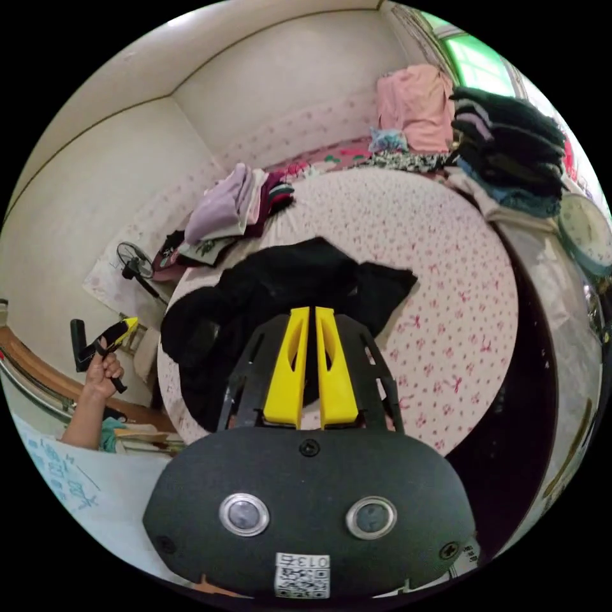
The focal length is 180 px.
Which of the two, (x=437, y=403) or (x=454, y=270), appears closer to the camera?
(x=437, y=403)

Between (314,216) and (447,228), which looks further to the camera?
(314,216)

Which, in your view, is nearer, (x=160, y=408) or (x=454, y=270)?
(x=454, y=270)

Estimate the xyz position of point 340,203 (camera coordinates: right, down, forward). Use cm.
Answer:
(13.3, -44.8, 65.6)

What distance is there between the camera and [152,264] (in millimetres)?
1476

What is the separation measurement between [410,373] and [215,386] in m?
0.450

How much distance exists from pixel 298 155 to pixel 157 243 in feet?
7.584

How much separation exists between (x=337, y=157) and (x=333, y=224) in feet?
4.848

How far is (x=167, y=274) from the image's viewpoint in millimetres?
1582

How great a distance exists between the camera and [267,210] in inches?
29.67

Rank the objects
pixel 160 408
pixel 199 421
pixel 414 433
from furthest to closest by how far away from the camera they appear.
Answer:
pixel 160 408
pixel 199 421
pixel 414 433

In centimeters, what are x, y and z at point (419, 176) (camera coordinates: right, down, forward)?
(51.5, -62.5, 59.0)

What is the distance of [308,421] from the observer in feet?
0.983

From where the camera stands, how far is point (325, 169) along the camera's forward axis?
1.241 metres

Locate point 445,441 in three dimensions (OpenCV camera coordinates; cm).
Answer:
(23.1, 21.8, 19.6)

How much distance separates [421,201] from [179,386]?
3.489ft

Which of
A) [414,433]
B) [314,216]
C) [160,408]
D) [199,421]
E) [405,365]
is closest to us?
[414,433]

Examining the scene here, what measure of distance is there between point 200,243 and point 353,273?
2.364 ft

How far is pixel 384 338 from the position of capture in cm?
33.3

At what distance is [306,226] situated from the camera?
0.643 meters

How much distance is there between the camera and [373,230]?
50.0cm

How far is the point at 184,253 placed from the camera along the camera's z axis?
73.0cm

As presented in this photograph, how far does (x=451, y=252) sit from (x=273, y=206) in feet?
2.543
